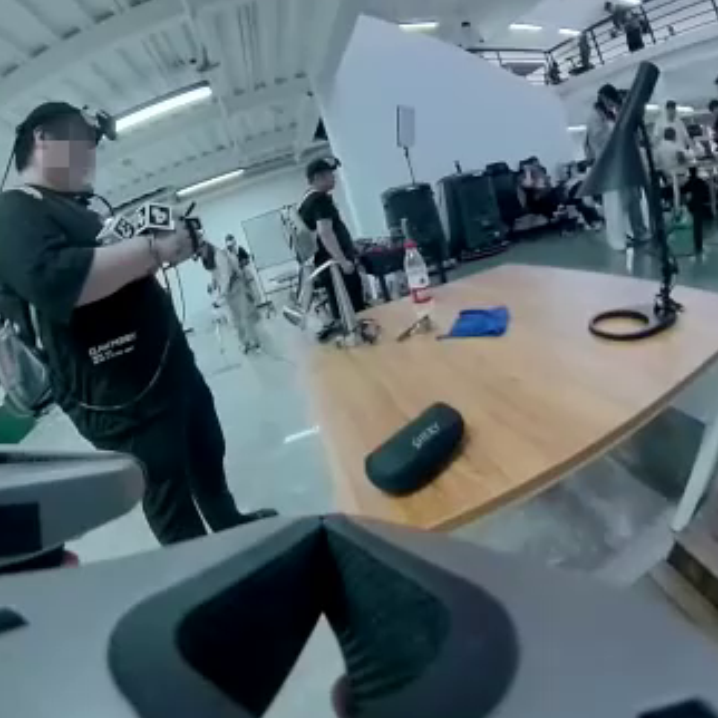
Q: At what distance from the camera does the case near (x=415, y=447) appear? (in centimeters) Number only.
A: 40.7
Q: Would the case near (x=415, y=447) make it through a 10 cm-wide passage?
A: yes
